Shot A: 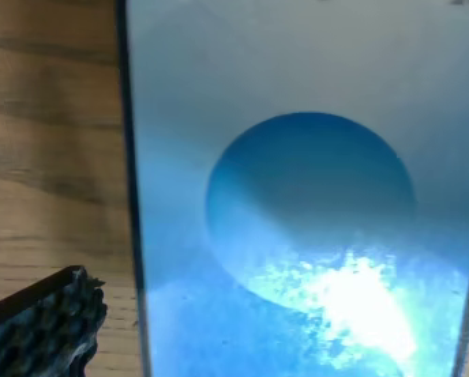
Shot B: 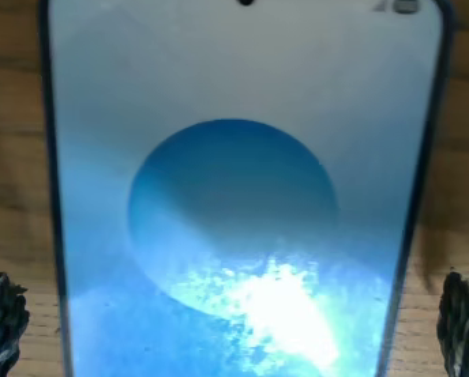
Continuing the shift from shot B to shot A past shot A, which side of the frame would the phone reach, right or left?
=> right
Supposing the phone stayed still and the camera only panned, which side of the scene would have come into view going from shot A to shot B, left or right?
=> right
